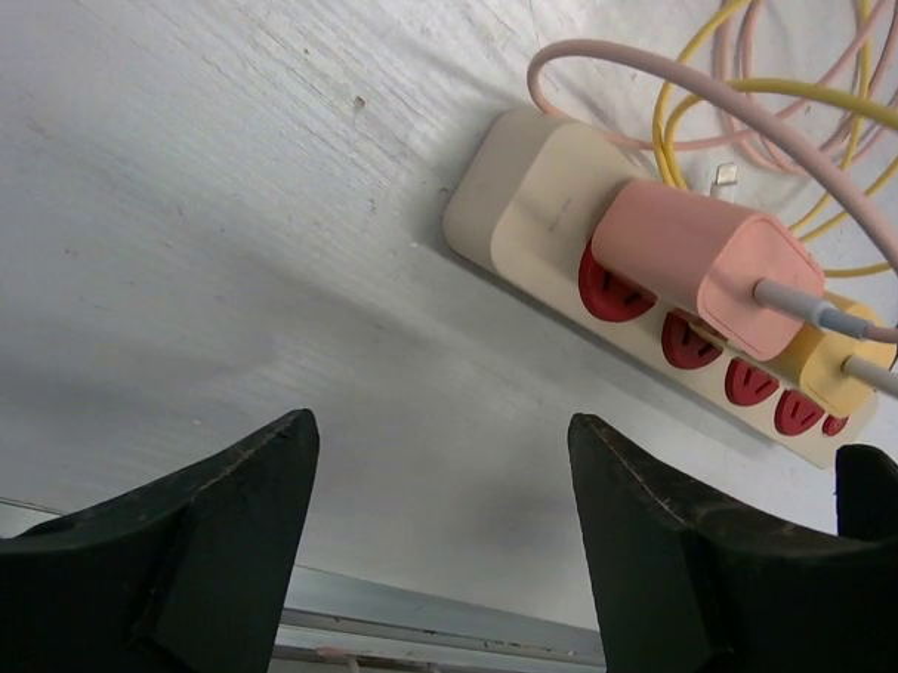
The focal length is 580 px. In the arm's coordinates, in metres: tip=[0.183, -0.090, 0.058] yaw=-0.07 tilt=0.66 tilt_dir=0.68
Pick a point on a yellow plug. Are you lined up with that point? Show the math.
Yellow plug: at (817, 354)
Spot straight below the gripper: (378, 360)
Error right in the image ≈ 0.091 m
Error up in the image ≈ 0.015 m
Image right, in the arm's axes = (cos(yaw), sin(yaw)) = (cos(-0.07), sin(-0.07)) = (0.998, -0.070)
Image up, in the arm's axes = (-sin(yaw), cos(yaw)) = (0.070, 0.998)
Move = error right * image right + error up * image up = 0.091 * (0.998, -0.070) + 0.015 * (0.070, 0.998) = (0.092, 0.009) m
New position = tip + move = (0.183, -0.090) + (0.092, 0.009) = (0.275, -0.081) m
Distance to move = sqrt(0.092^2 + 0.009^2) = 0.092 m
Lined up (within 0.02 m)? 0.092 >= 0.02, so no
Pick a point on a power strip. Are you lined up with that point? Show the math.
Power strip: at (543, 178)
Spot straight below the gripper: (378, 360)
Error right in the image ≈ 0.038 m
Error up in the image ≈ 0.057 m
Image right, in the arm's axes = (cos(yaw), sin(yaw)) = (cos(-0.07), sin(-0.07)) = (0.998, -0.070)
Image up, in the arm's axes = (-sin(yaw), cos(yaw)) = (0.070, 0.998)
Move = error right * image right + error up * image up = 0.038 * (0.998, -0.070) + 0.057 * (0.070, 0.998) = (0.042, 0.054) m
New position = tip + move = (0.183, -0.090) + (0.042, 0.054) = (0.225, -0.036) m
Distance to move = sqrt(0.042^2 + 0.054^2) = 0.068 m
Lined up (within 0.02 m)? 0.068 >= 0.02, so no
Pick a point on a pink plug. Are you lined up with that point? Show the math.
Pink plug: at (699, 250)
Spot straight below the gripper: (378, 360)
Error right in the image ≈ 0.054 m
Error up in the image ≈ 0.045 m
Image right, in the arm's axes = (cos(yaw), sin(yaw)) = (cos(-0.07), sin(-0.07)) = (0.998, -0.070)
Image up, in the arm's axes = (-sin(yaw), cos(yaw)) = (0.070, 0.998)
Move = error right * image right + error up * image up = 0.054 * (0.998, -0.070) + 0.045 * (0.070, 0.998) = (0.057, 0.041) m
New position = tip + move = (0.183, -0.090) + (0.057, 0.041) = (0.240, -0.049) m
Distance to move = sqrt(0.057^2 + 0.041^2) = 0.070 m
Lined up (within 0.02 m)? 0.070 >= 0.02, so no
